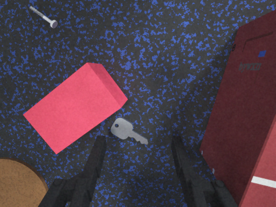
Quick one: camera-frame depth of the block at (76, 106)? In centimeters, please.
13.6 cm
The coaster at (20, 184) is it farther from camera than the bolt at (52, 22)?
Yes
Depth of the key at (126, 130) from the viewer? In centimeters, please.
17.4 cm
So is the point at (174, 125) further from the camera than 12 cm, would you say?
Yes
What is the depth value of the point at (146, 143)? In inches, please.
6.9 in
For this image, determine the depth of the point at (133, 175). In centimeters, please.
18.7 cm
